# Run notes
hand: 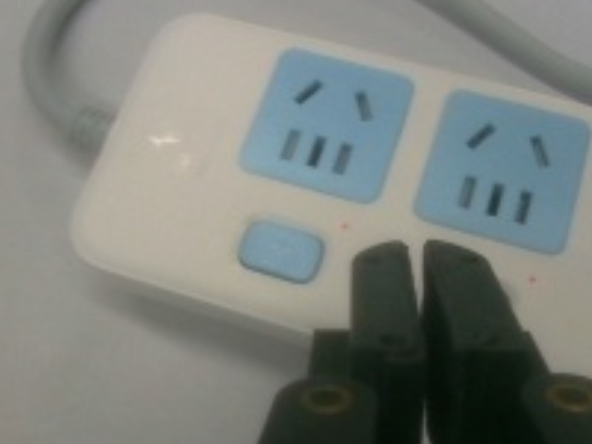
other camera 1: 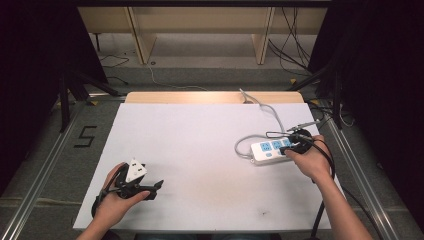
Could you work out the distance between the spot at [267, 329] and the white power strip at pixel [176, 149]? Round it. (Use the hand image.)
2 in.
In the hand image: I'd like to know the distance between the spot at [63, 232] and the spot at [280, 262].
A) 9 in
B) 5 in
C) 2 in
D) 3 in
D
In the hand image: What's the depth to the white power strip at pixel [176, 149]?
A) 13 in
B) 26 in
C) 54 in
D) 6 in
D
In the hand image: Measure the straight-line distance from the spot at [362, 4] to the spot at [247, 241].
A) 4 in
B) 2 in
A
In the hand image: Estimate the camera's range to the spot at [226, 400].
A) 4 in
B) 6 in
B
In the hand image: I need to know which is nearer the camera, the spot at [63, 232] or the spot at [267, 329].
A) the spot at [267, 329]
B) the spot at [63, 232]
A
